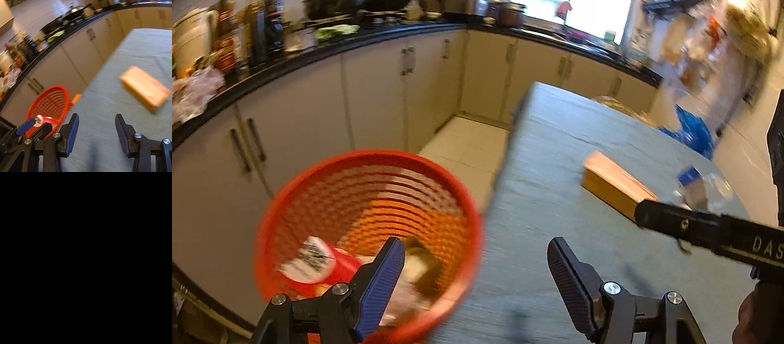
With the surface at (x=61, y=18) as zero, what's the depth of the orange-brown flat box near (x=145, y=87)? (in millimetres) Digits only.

-710

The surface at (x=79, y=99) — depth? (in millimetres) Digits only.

251

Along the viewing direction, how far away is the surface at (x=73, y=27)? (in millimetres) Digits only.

885

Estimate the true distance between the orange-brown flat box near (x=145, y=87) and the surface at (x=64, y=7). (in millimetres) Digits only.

1689

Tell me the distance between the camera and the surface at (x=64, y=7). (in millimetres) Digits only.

1194

